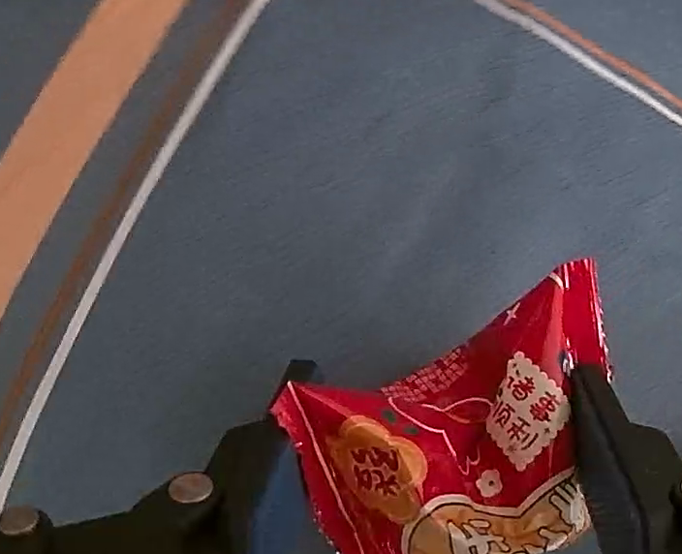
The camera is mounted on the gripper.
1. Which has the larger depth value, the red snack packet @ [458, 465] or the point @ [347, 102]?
point @ [347, 102]
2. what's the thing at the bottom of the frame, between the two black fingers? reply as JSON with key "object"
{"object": "red snack packet"}
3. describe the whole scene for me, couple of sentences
A black two-fingered gripper is holding a shiny red packet with Chinese writing on it. Behind it is a blue-grey fabric surface with orange, brown and white stripes. Nothing else is on the part of the fabric in view.
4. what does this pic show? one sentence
A black gripper holding a small red wrapped snack over blue-grey fabric with orange, brown and white stripes.
